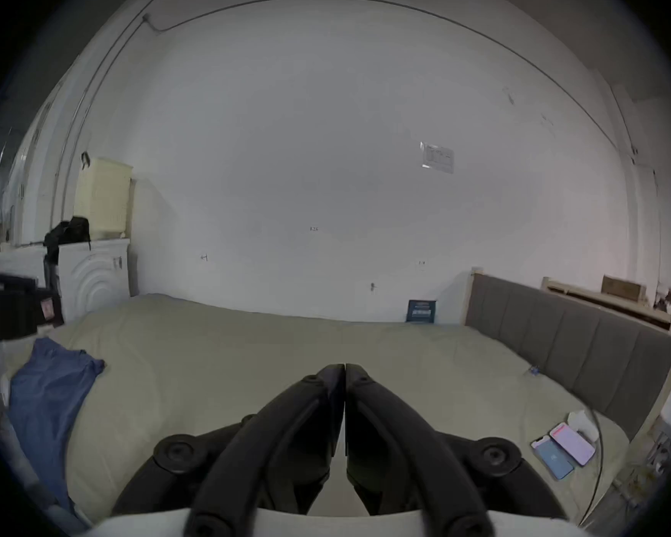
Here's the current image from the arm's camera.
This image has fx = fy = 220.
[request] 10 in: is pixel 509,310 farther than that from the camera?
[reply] yes
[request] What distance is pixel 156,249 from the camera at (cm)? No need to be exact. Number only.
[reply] 110
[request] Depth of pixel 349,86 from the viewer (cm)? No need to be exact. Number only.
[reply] 101
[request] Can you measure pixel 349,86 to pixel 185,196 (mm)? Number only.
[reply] 1181
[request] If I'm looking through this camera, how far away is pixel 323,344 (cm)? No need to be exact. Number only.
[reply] 81
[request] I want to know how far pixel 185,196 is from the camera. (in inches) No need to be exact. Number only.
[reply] 42
